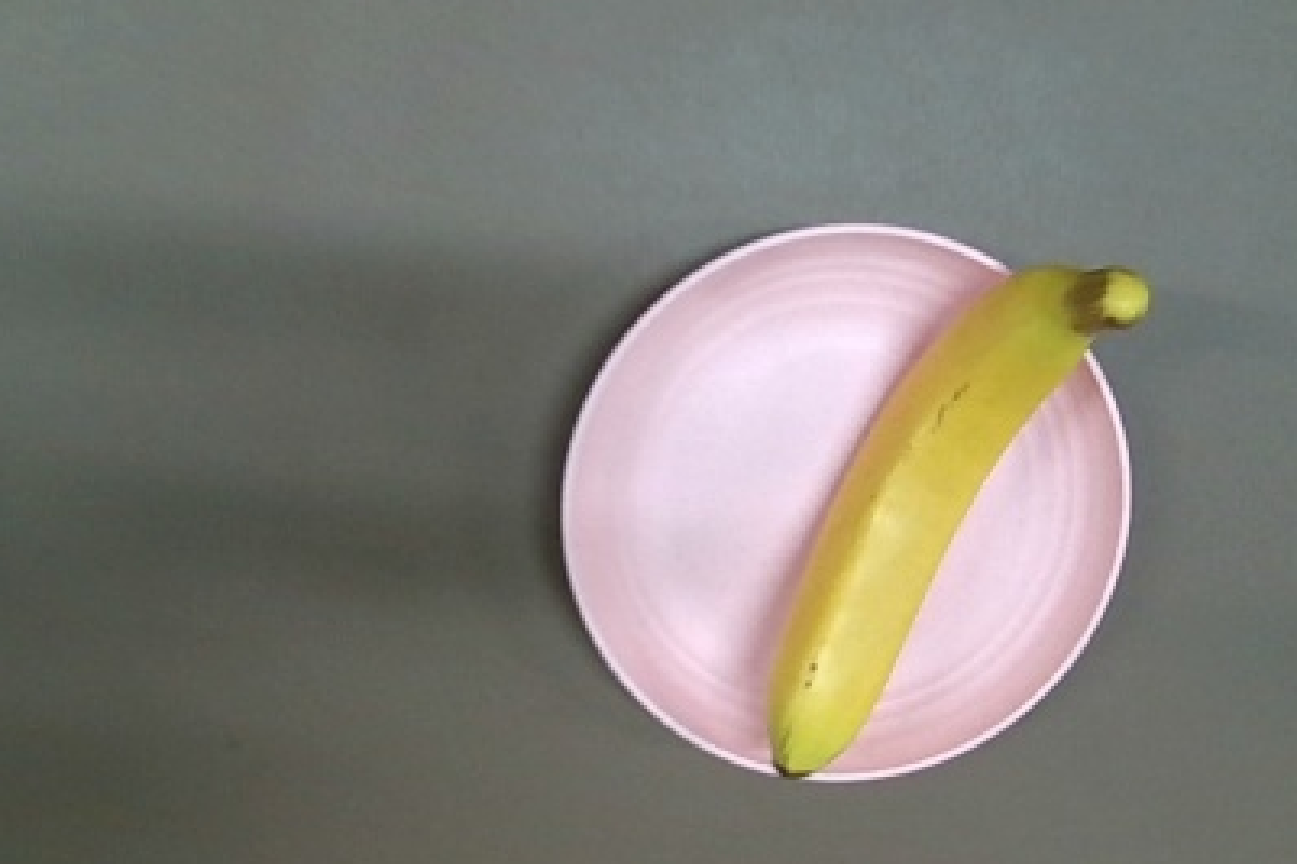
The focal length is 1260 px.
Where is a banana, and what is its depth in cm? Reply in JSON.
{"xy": [962, 402], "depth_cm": 39.8}
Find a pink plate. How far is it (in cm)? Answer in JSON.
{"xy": [732, 402], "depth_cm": 43.5}
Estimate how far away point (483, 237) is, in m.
0.43
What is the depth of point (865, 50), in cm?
42.3
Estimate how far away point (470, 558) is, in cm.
45.3
